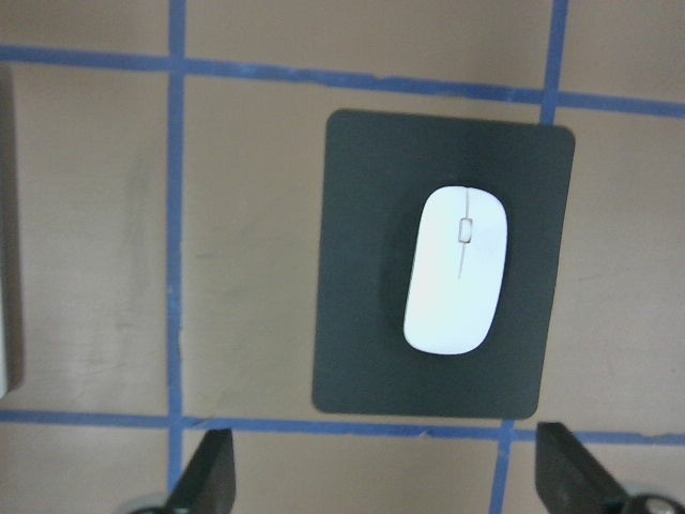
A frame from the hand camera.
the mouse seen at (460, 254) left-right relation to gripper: Right
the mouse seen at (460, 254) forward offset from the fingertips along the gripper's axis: 0.153 m
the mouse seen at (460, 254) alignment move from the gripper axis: 0.059 m to the right; 0.043 m up
